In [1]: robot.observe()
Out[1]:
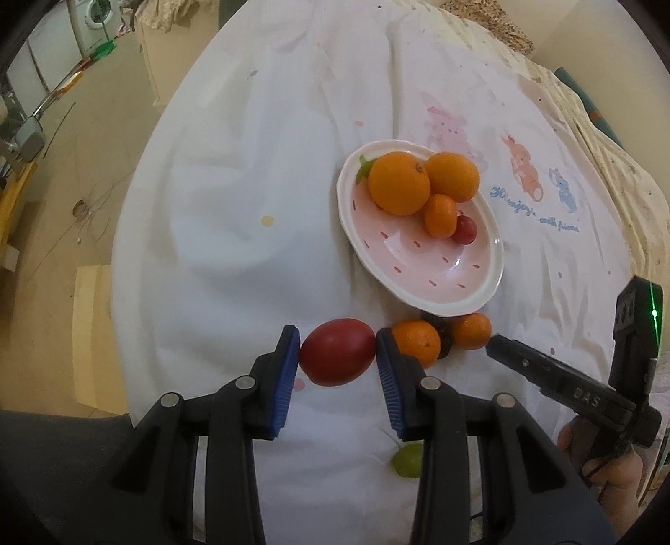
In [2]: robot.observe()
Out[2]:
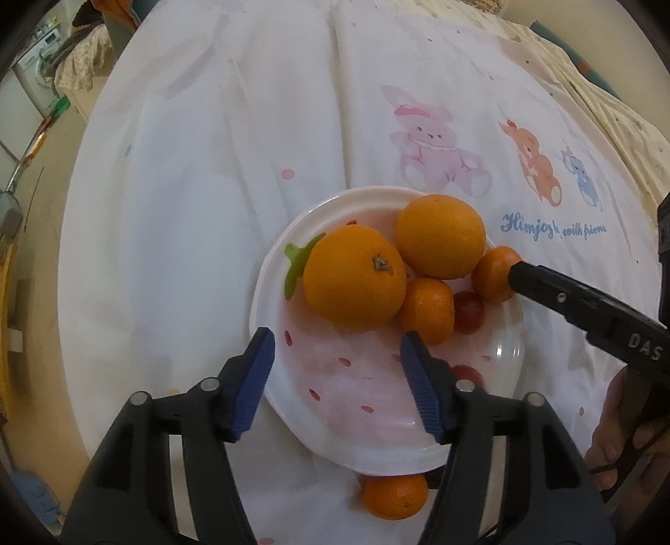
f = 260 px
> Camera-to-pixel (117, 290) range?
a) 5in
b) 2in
a
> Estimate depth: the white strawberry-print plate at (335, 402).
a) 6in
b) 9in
a
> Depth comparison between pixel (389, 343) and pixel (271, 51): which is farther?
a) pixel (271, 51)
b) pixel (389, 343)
a
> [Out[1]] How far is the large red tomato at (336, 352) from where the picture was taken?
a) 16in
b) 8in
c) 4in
c
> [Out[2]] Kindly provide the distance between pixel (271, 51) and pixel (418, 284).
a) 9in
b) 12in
b
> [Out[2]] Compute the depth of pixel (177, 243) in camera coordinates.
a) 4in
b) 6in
b
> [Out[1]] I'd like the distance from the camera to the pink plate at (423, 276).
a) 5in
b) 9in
b
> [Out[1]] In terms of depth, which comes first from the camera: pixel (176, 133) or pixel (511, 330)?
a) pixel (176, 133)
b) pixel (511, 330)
a
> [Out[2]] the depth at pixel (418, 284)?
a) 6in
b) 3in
a
